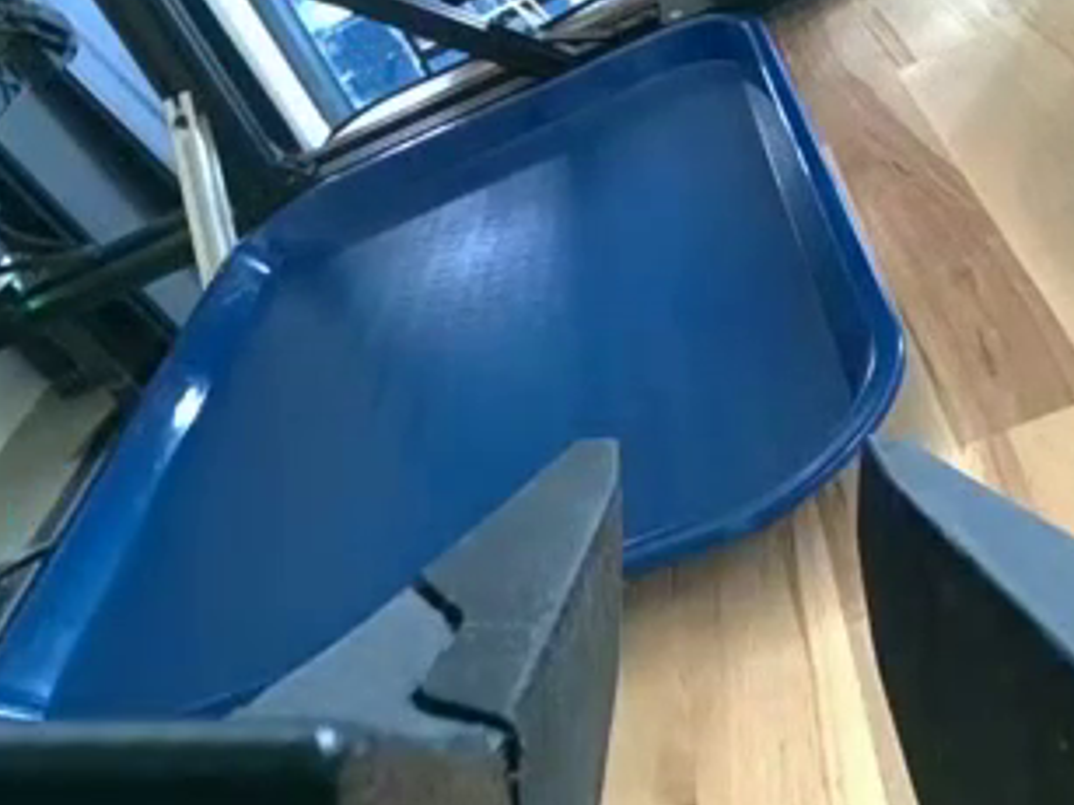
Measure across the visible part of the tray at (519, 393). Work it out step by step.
True size ≈ 35.6 cm
Edges: (57, 550), (852, 220)
Size in the image = √((852 - 57)² + (550 - 220)²) = 861 px
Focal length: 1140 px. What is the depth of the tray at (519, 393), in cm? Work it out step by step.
Distance from the camera = focal length × true size / size in the image = 1140 × 35.6 / 861 = 47.1 cm
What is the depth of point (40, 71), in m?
0.950
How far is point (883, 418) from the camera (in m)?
0.326
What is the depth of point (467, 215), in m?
0.648
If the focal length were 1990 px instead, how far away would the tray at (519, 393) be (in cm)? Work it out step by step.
Distance from the camera = focal length × true size / size in the image = 1990 × 35.6 / 861 = 82.3 cm
